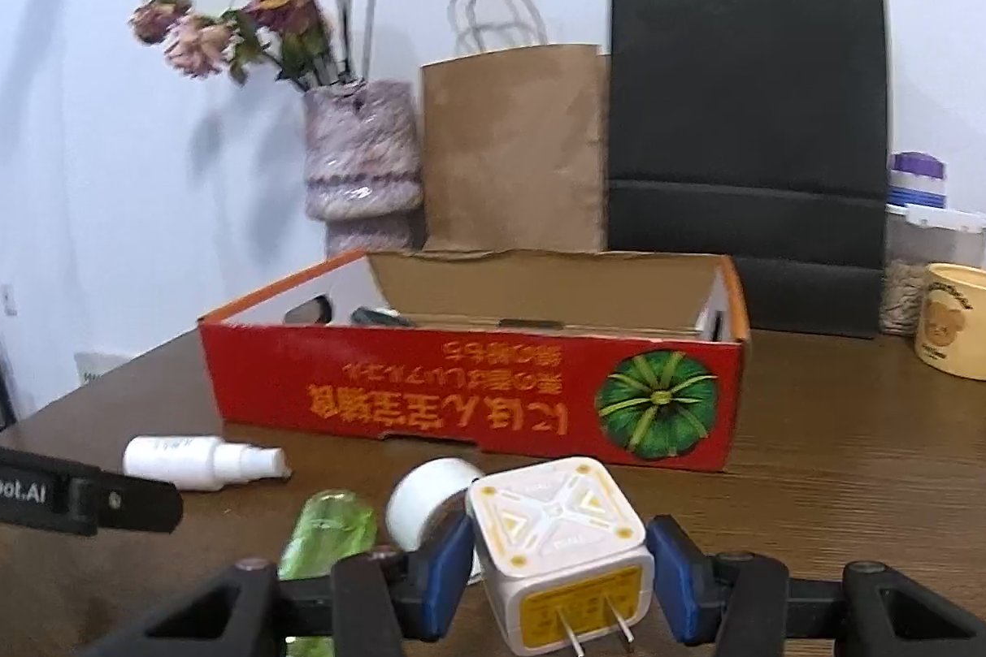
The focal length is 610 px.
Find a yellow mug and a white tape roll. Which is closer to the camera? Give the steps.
Yellow mug: pixel (972, 313), depth: about 39.3 cm
White tape roll: pixel (421, 499), depth: about 21.3 cm
Comparison: 21.3 < 39.3
Closer: white tape roll
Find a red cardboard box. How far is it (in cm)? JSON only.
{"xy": [610, 356], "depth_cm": 28.6}
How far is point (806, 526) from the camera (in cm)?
25.6
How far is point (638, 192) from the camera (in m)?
0.519
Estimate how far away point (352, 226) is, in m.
0.609
